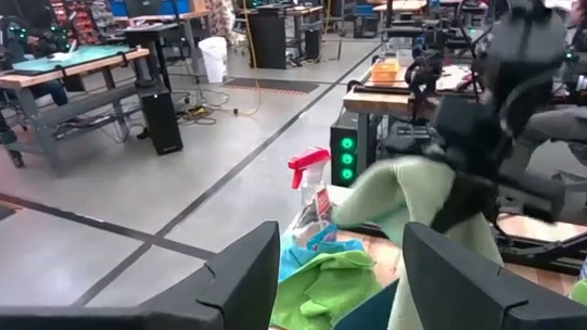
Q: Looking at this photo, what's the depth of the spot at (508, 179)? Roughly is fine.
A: 0.3 m.
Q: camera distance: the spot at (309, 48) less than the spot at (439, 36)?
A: No.
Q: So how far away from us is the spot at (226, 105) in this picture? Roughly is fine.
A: 4.5 m.
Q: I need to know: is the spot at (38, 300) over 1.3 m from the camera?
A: Yes.
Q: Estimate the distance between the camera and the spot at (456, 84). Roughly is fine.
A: 1.8 m.
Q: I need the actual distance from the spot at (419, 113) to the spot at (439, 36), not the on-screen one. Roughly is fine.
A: 0.4 m.
